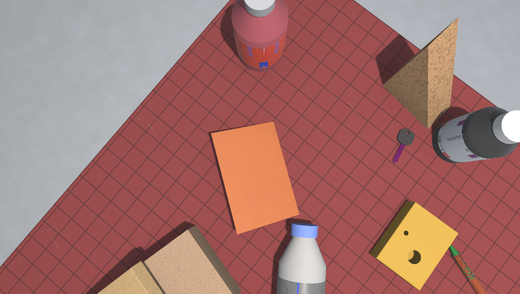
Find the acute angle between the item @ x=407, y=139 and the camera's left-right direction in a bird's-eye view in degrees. 64
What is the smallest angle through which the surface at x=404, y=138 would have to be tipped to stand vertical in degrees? 90
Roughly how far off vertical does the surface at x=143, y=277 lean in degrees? 25
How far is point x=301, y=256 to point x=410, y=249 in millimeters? 128
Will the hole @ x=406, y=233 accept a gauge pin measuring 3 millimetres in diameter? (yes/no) yes
